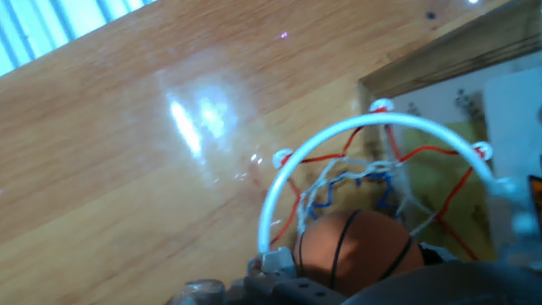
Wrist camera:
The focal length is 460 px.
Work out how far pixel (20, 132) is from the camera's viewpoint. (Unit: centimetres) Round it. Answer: 50 centimetres
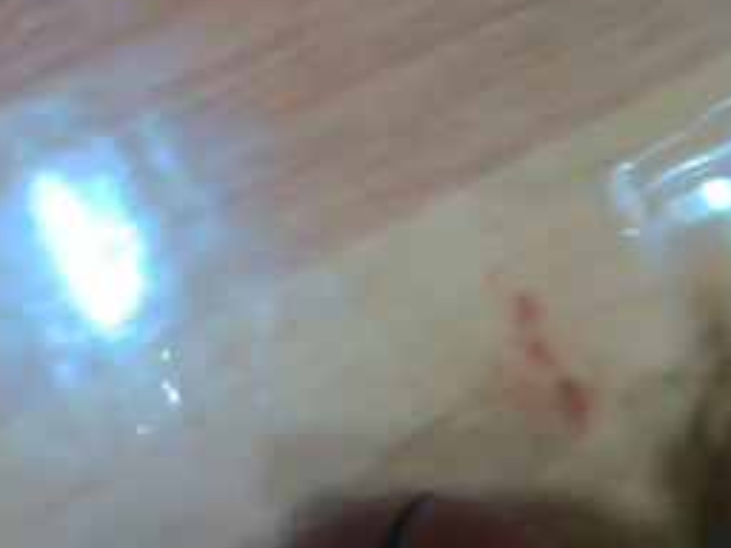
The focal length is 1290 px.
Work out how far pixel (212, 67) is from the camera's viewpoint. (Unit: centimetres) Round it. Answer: 44 centimetres
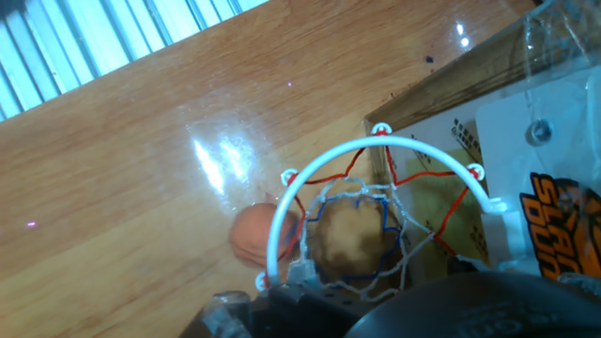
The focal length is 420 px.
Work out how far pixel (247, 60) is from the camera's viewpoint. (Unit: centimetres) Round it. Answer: 51 centimetres
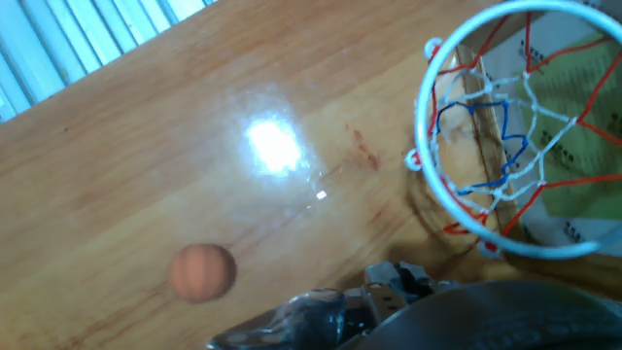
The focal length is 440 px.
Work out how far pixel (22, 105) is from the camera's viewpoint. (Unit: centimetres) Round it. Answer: 50 centimetres
